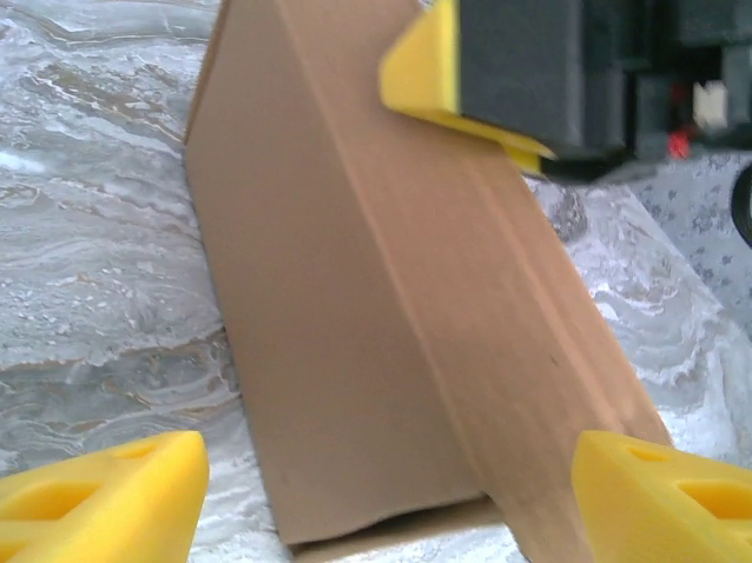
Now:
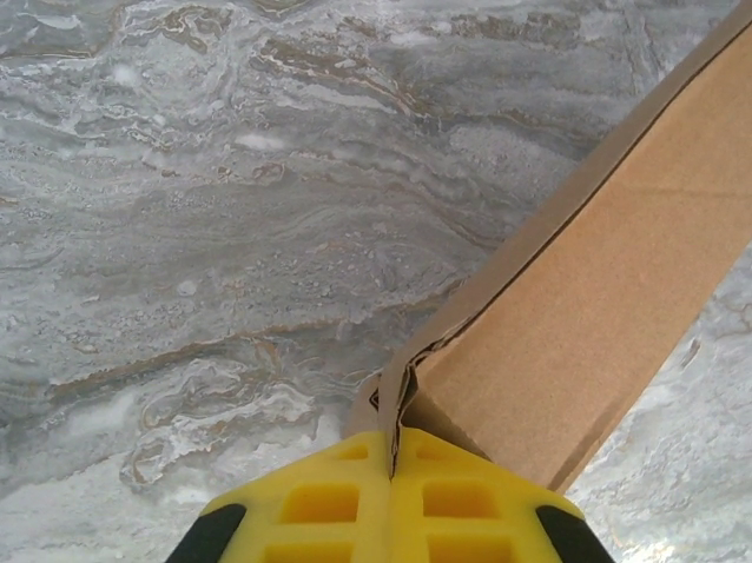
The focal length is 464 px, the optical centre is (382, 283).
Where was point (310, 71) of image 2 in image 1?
[95, 104]
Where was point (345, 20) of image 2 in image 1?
[147, 67]
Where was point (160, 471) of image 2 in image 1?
out of view
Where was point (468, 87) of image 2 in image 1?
hidden
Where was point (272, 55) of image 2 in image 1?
[51, 81]
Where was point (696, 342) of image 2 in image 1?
hidden
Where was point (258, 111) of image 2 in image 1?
[19, 130]
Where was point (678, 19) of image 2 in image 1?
hidden
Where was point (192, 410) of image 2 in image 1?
out of view
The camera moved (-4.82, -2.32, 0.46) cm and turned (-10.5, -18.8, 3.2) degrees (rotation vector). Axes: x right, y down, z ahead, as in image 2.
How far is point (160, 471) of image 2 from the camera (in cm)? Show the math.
Same point in image 1: out of view, so can't triangulate
Depth by eye ≈ 24.1 cm
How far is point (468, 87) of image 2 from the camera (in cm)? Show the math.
Same point in image 1: hidden, so can't triangulate
Depth by eye ≈ 36.3 cm
